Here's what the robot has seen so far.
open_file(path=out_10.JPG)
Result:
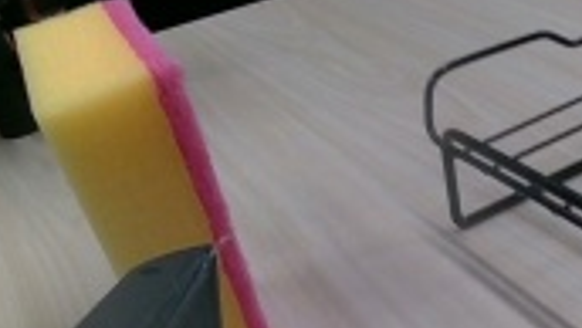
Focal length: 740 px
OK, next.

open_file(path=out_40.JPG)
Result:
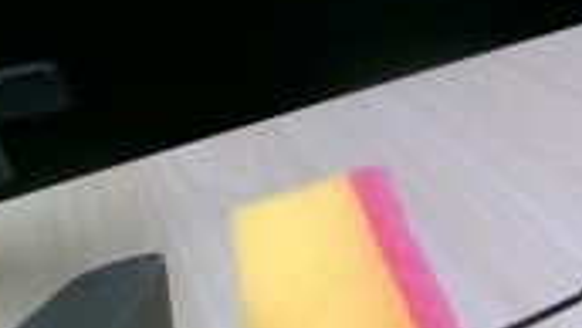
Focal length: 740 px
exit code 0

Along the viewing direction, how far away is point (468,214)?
approximately 38 centimeters
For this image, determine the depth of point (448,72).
approximately 55 centimeters
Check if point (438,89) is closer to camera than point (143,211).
no
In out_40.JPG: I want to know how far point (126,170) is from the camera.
approximately 51 centimeters
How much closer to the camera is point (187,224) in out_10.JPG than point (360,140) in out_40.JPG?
30 centimeters
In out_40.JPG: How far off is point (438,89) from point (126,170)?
approximately 22 centimeters
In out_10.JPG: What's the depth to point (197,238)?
approximately 18 centimeters
